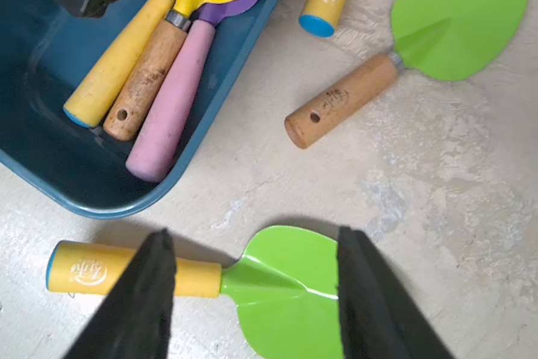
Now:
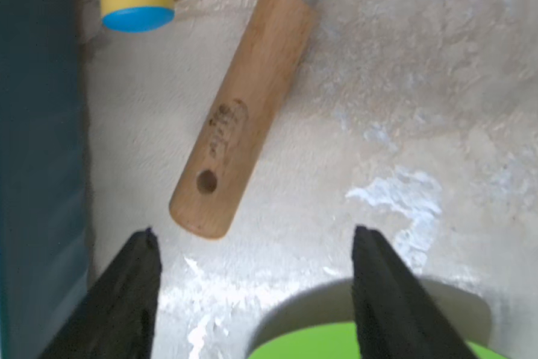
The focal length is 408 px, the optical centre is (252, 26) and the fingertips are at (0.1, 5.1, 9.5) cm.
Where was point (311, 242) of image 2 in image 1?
[327, 193]
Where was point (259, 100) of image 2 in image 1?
[355, 98]
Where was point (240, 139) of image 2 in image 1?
[338, 109]
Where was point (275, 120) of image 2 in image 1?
[348, 118]
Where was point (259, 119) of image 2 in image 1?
[351, 107]
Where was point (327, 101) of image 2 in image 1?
[374, 128]
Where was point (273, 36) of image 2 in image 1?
[375, 76]
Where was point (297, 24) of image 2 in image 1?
[387, 78]
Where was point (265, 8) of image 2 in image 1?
[376, 61]
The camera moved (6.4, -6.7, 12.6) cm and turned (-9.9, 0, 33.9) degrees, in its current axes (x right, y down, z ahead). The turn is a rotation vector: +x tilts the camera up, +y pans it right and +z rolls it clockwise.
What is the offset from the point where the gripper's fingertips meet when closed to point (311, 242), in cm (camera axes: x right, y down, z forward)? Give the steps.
Same point in image 1: (327, 193)
Lens distortion: small
With the camera's turn undone = (327, 193) rotated by (9.9, 0, -33.9) degrees = (381, 53)
Disparity in y = 53 - 242 = -189 px
Pixels from centre = 53 - 26 = 27 px
Depth = (focal length × move down - pixels from centre × move ahead) / disparity = (408 × (-6.7) - 27 × 12.6) / (-189) = (-2733.6 - 340.2) / (-189) = -3073.8 / (-189) = 16.3 cm
Right of the camera ≈ 2.3 cm
Down from the camera ≈ 8.0 cm
Offset = (right, down, depth) - fingertips = (2.3, 8.0, 16.3) - (0.1, 5.1, 9.5) = (2.2, 2.9, 6.8) cm
Between the fingers? no
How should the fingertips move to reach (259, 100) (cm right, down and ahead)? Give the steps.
Same point in image 1: (355, 98)
Lens distortion: small
With the camera's turn undone = (355, 98) rotated by (9.9, 0, -33.9) degrees = (357, -38)
Disparity in y = -38 - 100 = -138 px
Pixels from centre = -38 - 26 = -64 px
Depth = (focal length × move down - pixels from centre × move ahead) / disparity = (408 × (-6.7) - (-64) × 12.6) / (-138) = (-2733.6 - (-806.4)) / (-138) = -1927.2 / (-138) = 14.0 cm
Right of the camera = (x - centre x) × depth / focal length = (259 - 252) × 14.0 / 408 = 0.2 cm
Down from the camera = (y - centre y) × depth / focal length = (100 - 26) × 14.0 / 408 = 2.5 cm
Offset = (right, down, depth) - fingertips = (0.2, 2.5, 14.0) - (0.1, 5.1, 9.5) = (0.1, -2.6, 4.5) cm
Between the fingers? no
